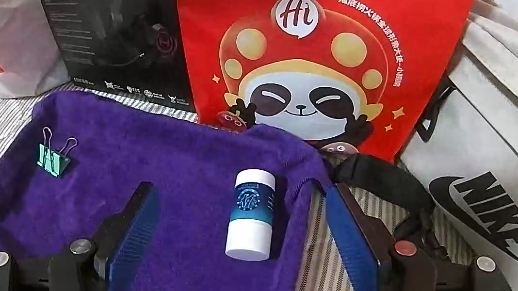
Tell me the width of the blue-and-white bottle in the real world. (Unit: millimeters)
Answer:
35
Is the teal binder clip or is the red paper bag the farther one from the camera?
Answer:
teal binder clip
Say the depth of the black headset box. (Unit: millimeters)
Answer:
278
